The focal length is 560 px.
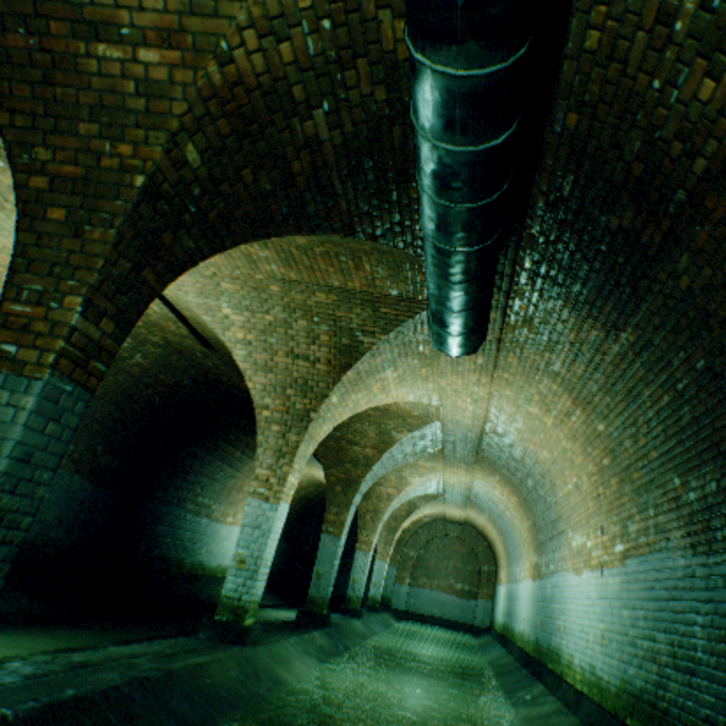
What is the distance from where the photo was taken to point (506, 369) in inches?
324

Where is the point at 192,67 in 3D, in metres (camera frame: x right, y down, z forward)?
(-1.00, -1.78, 3.53)

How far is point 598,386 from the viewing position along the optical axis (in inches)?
254

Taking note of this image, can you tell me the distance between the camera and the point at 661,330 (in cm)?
470

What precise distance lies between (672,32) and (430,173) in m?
1.53

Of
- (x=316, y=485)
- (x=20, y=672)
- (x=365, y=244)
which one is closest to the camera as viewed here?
(x=20, y=672)

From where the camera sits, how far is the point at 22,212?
3.93 meters

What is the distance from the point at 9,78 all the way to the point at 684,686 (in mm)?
6601

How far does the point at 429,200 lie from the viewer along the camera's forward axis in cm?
371

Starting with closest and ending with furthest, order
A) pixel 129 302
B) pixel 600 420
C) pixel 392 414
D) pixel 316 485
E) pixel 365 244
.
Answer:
pixel 129 302, pixel 365 244, pixel 600 420, pixel 392 414, pixel 316 485

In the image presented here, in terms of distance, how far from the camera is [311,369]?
8196mm

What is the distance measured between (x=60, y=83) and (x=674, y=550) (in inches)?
237

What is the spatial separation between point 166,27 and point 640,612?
6.50m

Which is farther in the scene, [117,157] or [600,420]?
[600,420]

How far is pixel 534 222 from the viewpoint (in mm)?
5014

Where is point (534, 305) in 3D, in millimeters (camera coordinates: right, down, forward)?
(1989, -656, 6263)

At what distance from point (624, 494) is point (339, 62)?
5.65 m

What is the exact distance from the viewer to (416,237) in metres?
5.66

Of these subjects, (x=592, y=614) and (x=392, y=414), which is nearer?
(x=592, y=614)

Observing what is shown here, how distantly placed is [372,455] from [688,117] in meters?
10.3

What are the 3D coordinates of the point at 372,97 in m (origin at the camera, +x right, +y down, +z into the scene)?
(0.09, -1.91, 4.08)

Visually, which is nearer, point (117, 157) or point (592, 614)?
point (117, 157)

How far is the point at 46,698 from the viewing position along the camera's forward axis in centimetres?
389
